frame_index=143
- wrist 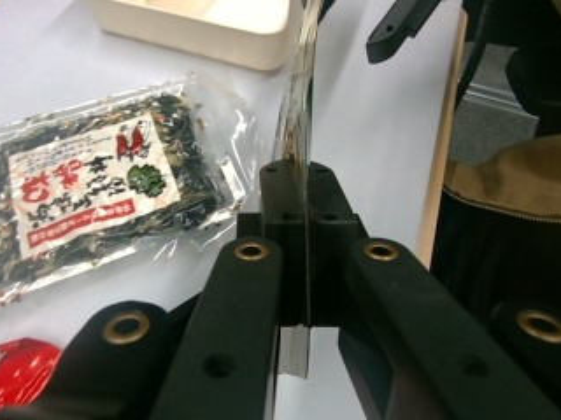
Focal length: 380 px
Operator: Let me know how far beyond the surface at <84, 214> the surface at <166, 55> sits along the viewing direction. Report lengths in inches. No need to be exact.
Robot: 4 inches
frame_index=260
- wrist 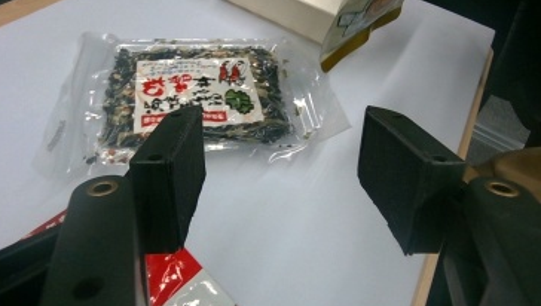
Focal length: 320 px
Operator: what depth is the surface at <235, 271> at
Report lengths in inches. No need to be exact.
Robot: 9 inches
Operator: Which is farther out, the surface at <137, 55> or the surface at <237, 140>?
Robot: the surface at <137, 55>
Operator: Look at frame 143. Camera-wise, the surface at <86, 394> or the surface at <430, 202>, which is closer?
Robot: the surface at <86, 394>
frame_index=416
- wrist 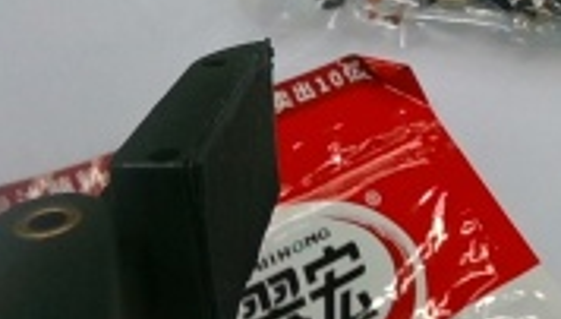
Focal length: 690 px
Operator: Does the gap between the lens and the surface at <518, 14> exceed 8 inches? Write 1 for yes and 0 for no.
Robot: 1
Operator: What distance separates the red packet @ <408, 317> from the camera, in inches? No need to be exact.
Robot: 8 inches
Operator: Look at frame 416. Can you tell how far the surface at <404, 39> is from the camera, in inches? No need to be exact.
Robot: 11 inches
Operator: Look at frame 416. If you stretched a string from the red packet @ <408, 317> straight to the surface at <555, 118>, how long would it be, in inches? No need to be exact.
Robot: 4 inches
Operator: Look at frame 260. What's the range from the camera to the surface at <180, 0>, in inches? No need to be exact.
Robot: 17 inches
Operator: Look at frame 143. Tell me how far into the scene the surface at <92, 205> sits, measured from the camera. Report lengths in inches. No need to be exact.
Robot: 11 inches
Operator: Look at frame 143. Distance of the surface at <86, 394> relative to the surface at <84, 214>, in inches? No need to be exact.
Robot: 10 inches
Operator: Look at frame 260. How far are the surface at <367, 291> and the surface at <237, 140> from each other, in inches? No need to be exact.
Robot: 6 inches
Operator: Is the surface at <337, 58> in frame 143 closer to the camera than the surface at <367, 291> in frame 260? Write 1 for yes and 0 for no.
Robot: 0
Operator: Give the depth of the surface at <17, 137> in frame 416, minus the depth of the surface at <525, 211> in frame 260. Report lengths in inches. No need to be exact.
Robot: 8 inches
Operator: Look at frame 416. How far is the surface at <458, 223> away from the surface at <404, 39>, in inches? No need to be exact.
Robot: 3 inches
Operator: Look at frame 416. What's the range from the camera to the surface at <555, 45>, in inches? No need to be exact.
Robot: 11 inches
